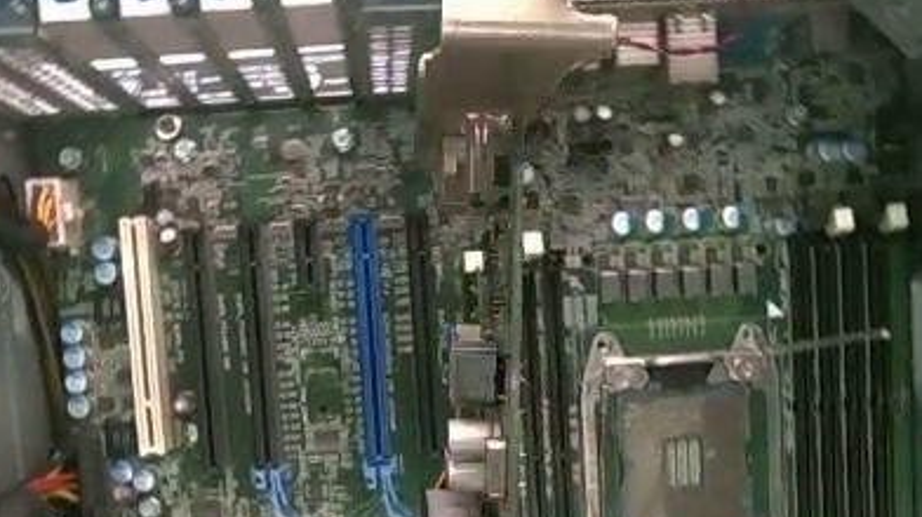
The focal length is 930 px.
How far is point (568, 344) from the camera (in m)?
0.350
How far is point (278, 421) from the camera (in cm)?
34.5
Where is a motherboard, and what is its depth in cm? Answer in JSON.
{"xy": [306, 341], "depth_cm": 34.6}
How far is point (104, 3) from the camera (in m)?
0.230
